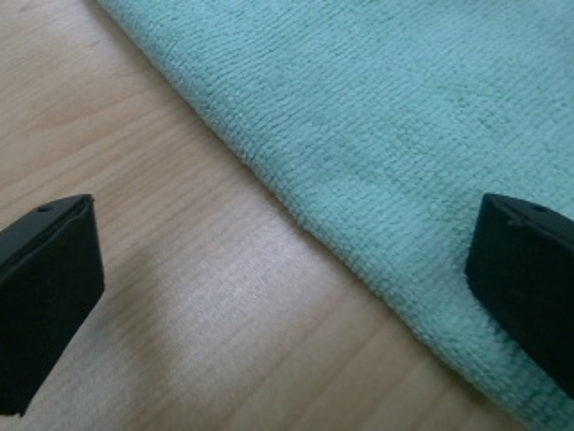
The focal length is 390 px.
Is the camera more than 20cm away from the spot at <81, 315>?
No
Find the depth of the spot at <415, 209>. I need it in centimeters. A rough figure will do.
9cm
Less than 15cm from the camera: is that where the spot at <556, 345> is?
Yes
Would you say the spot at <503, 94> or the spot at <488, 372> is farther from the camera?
The spot at <503, 94>
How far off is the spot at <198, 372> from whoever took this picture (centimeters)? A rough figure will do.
9cm
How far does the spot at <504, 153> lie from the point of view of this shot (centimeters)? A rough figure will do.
10cm
